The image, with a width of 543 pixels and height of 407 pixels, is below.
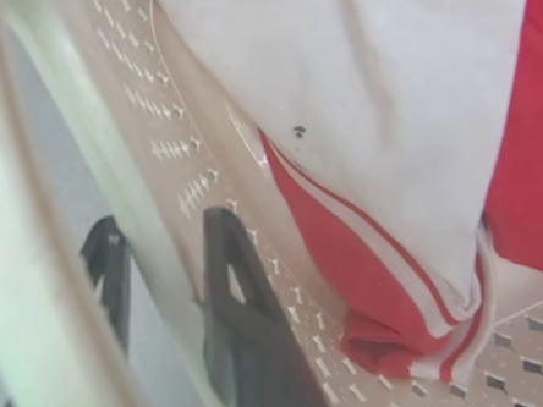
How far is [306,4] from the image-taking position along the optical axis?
0.628ft

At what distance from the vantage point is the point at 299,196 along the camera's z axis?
21.7cm

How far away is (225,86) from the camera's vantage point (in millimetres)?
210

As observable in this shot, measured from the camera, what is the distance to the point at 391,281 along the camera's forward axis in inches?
8.45

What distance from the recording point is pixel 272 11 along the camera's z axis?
19.6 centimetres

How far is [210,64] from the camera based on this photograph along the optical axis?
207 millimetres
